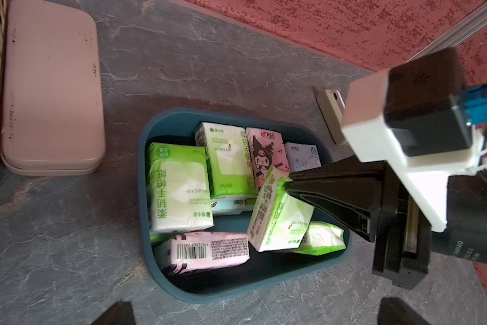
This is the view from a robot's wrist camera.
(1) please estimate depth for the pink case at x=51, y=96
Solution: 224 mm
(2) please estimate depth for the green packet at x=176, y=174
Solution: 227 mm
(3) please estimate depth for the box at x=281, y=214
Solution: 232 mm
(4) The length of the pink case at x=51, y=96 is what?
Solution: 163 mm
